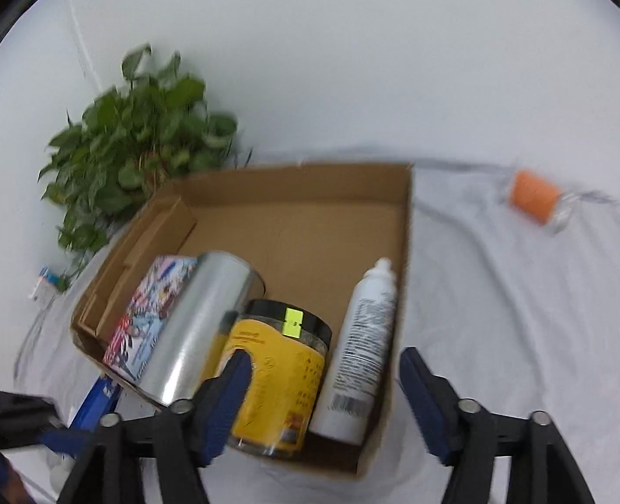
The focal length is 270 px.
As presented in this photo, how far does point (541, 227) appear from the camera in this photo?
280 millimetres

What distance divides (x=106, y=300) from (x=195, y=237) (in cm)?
18.9

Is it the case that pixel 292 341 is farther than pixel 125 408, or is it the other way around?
pixel 125 408

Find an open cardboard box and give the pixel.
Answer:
(400, 248)

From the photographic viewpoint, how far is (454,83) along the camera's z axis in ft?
1.046

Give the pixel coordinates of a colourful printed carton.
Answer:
(149, 314)

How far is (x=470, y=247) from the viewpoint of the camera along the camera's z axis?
0.290 m

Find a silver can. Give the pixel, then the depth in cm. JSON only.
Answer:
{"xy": [197, 323], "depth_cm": 23.2}

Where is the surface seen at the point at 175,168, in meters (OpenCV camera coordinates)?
(-0.256, -0.162, 0.446)

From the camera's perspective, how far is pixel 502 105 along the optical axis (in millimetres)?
304

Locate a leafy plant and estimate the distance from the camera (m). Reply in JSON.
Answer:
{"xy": [136, 152], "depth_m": 0.406}

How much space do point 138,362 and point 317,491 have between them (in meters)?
0.230

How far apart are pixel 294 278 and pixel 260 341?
0.142 meters

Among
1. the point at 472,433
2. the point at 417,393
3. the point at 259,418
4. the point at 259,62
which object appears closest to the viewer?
the point at 472,433

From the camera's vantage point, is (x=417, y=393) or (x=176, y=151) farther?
(x=176, y=151)

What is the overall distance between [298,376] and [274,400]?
0.024 m

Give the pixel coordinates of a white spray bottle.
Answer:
[363, 354]

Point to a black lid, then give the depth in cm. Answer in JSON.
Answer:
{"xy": [310, 323], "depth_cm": 19.7}

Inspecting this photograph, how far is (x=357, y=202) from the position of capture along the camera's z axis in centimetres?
38.1

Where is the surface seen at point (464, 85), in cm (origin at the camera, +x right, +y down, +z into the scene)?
(23.8, -27.4, 31.3)

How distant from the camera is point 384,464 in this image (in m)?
0.164

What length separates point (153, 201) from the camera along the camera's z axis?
42.1 centimetres

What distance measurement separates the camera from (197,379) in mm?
203
